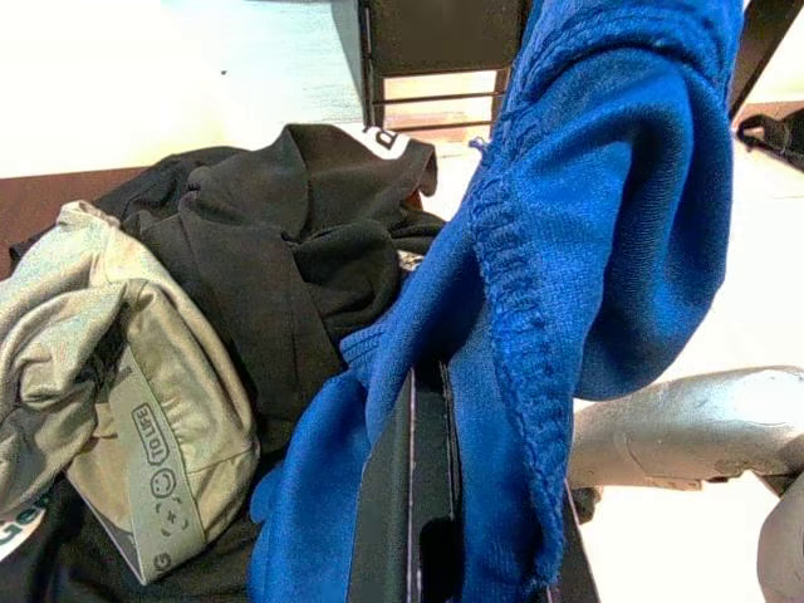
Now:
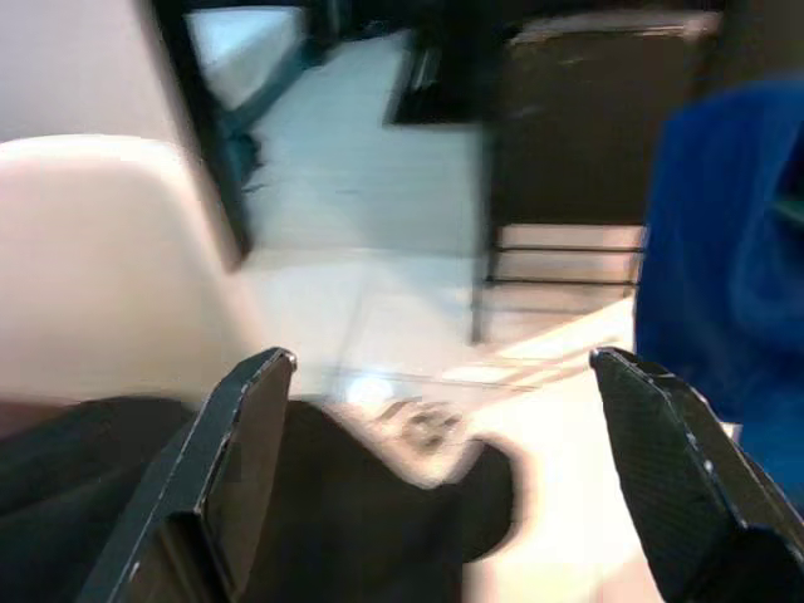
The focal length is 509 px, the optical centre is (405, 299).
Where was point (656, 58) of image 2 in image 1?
out of view
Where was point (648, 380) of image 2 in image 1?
on the gripper
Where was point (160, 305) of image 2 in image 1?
[159, 124]
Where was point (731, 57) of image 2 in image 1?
out of view
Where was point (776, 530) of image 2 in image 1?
on the gripper
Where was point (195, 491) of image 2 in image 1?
on the gripper
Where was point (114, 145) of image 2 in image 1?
out of view
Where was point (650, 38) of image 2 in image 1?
out of view
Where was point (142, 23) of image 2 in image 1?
out of view
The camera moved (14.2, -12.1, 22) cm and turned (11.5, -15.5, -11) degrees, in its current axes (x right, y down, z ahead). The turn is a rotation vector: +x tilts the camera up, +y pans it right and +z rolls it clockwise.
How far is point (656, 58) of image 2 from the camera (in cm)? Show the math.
Same point in image 1: out of view, so can't triangulate
Depth by eye ≈ 86.5 cm
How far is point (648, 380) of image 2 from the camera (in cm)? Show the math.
Same point in image 1: it moves with the camera, so can't triangulate
Depth by eye ≈ 8.8 cm
